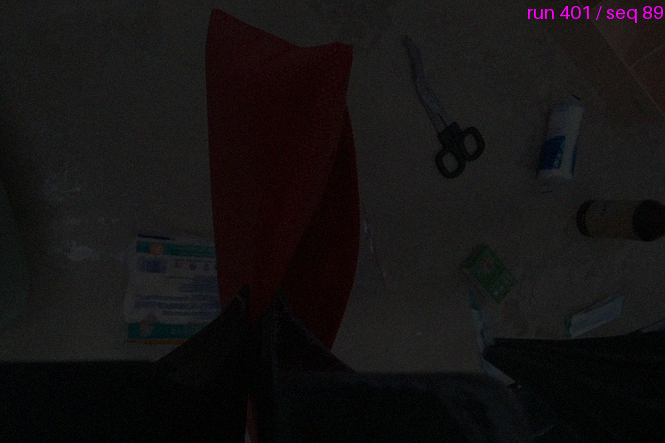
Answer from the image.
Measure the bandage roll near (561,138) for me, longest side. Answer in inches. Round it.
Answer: 3 inches
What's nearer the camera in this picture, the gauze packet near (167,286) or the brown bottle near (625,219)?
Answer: the gauze packet
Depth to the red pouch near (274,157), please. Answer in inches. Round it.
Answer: 4 inches
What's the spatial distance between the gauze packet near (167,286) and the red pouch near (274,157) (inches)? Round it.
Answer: 10 inches
